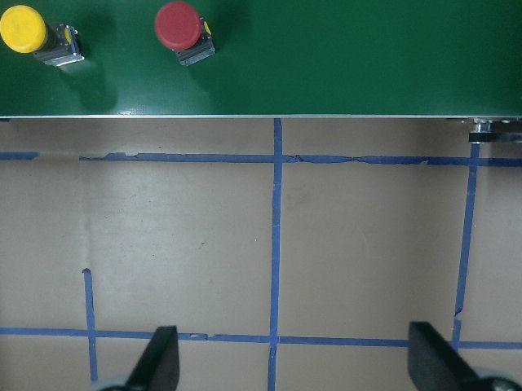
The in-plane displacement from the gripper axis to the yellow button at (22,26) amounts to 22.1 centimeters to the left and 18.5 centimeters up.
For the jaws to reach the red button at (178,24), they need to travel 8.5 centimeters to the left, 18.6 centimeters up and 18.8 centimeters forward.
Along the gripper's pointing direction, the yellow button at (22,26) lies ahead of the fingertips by 18.7 centimeters.
